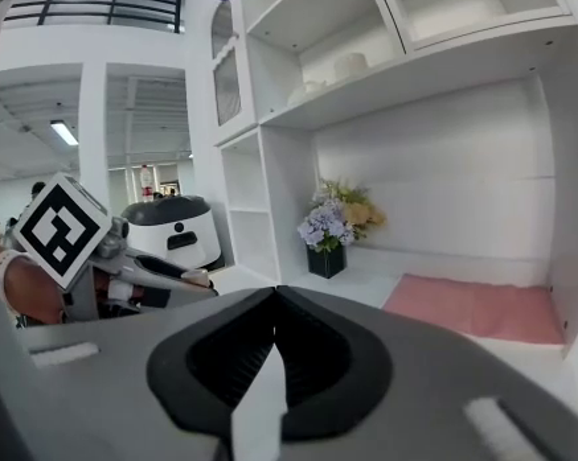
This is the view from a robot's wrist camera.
(1) Looking at this photo, what's the depth of the spot at pixel (155, 101)? Answer in a sentence.
Solution: It's about 2.384 metres away.
(2) The spot at pixel (438, 178) closer than 0.2 metres to the lens? Return a boolean.
Solution: False
(3) what is the distance from camera to the spot at pixel (287, 99) minus the distance to the spot at pixel (385, 106)
Answer in a sentence.
Solution: It's 0.109 metres deeper.
(4) please estimate depth for the spot at pixel (316, 93)
Tell me briefly.
Solution: Approximately 0.419 metres.
(5) What depth does the camera see the spot at pixel (389, 213) at? Tell me briefly.
Solution: About 0.639 metres from the camera.
(6) the depth at the spot at pixel (240, 57)? Tell me briefly.
Solution: 0.521 metres from the camera.
